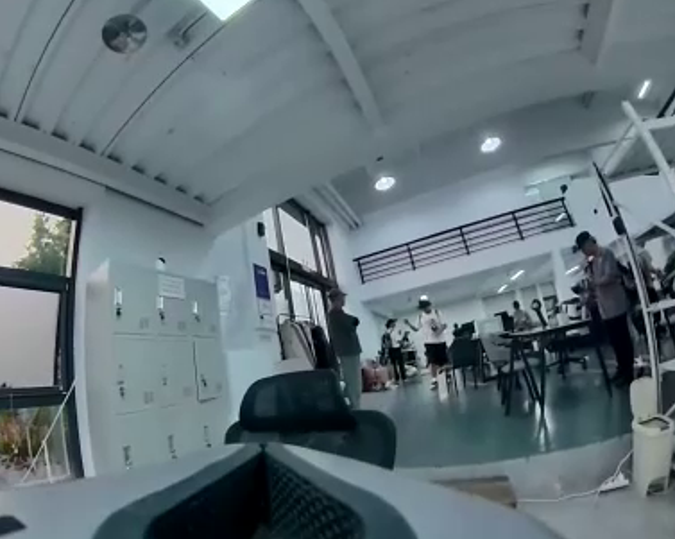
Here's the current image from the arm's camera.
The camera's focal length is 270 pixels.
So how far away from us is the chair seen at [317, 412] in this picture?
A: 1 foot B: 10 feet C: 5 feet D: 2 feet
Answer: D
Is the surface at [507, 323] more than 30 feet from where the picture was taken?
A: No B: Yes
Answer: A
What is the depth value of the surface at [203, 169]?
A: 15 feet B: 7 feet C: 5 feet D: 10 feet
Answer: B
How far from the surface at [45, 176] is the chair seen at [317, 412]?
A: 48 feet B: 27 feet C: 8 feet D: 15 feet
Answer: C
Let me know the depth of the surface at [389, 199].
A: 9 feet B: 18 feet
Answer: B
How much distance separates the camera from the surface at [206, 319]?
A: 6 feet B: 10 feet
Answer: A
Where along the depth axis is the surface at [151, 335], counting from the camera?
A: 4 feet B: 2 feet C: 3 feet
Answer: A
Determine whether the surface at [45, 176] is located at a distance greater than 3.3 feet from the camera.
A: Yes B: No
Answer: A
